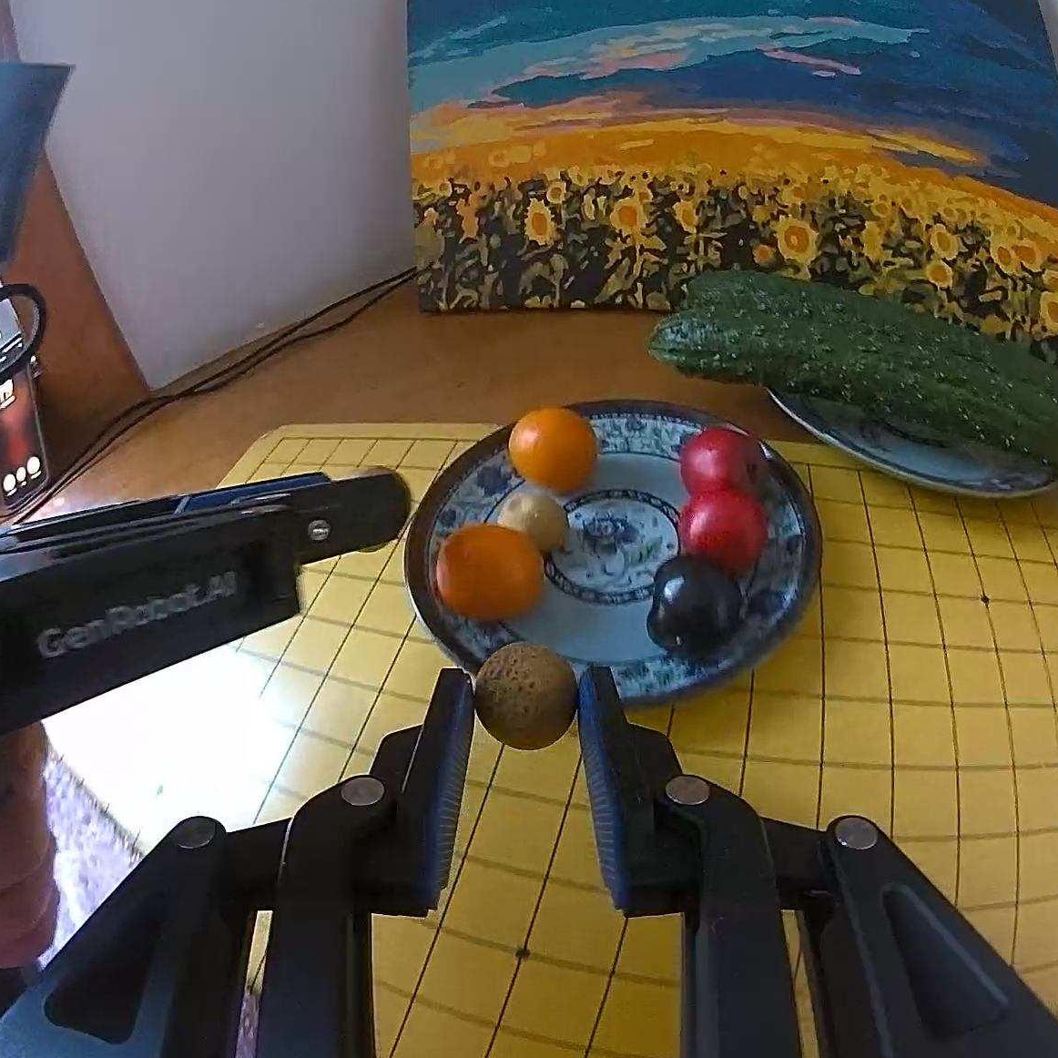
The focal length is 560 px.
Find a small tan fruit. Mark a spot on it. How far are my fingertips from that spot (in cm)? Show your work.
Where the fingertips would meet: at (532, 693), depth ~ 12.9 cm
Small tan fruit: at (534, 519), depth ~ 18.8 cm
Forward = object depth - fingertip depth = 18.8 - 12.9 = 5.9 cm
Right of the fingertips ~ 0.1 cm
Down from the fingertips ~ -4.3 cm
Total distance = sqrt(forward**2 + right**2 + down**2) = sqrt(5.9**2 + 0.1**2 + (-4.3)**2) = 7.3 cm
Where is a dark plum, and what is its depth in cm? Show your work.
Pixel: (696, 604)
Opposite edges: (664, 650), (717, 568)
Size in pixels = sqrt((717 - 664)**2 + (650 - 568)**2) = 98 px
True size ~ 2.8 cm
Depth = focal length * true size / size in pixels = 560 * 2.8 / 98 = 16.0 cm
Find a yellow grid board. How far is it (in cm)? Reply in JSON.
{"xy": [938, 704], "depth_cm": 13.7}
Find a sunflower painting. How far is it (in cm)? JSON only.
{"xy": [737, 130], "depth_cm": 26.5}
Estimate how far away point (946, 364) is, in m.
0.170
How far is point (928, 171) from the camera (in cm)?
22.5
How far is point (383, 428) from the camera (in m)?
0.290
